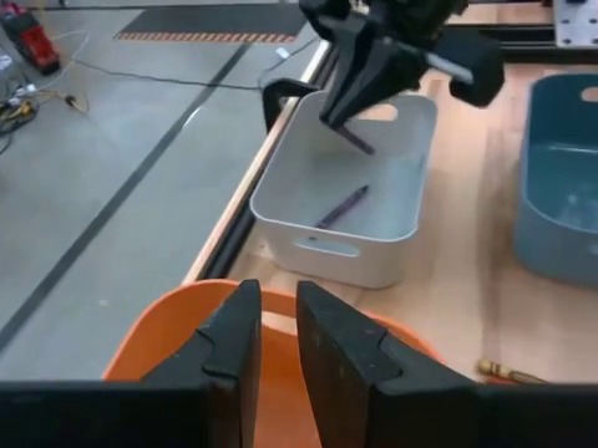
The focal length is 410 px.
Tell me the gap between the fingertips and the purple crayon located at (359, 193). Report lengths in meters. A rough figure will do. 0.35 meters
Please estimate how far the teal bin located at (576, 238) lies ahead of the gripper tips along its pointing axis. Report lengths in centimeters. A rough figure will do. 17 centimeters
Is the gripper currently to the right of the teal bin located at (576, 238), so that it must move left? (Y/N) N
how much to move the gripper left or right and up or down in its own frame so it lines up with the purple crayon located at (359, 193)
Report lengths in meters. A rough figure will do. right 0.11 meters, down 0.06 meters
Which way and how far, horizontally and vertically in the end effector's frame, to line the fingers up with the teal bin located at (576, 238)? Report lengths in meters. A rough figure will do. right 0.23 meters, down 0.05 meters
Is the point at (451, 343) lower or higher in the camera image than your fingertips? lower
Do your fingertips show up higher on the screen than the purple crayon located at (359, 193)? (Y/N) N
